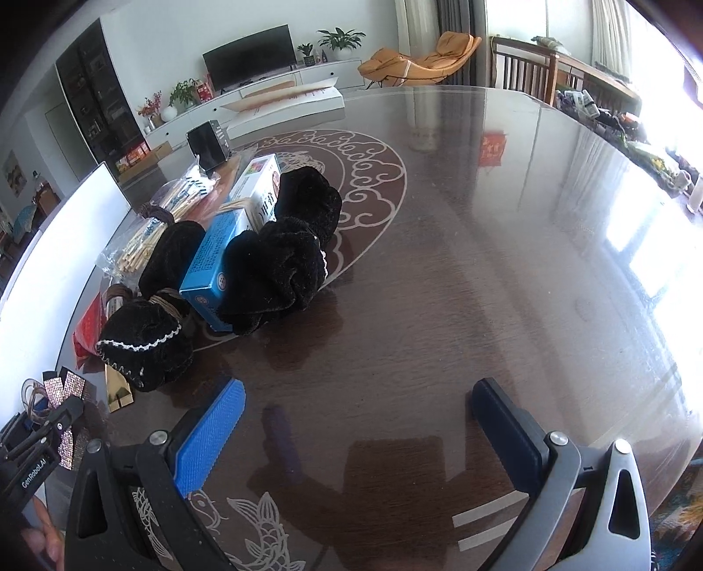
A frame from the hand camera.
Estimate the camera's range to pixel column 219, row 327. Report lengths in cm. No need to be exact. 14 centimetres
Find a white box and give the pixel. column 259, row 180
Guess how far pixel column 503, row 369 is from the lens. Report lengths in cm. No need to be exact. 12 centimetres
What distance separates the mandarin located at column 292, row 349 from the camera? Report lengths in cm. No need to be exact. not in the image
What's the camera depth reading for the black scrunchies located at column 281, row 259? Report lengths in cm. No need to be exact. 12 centimetres
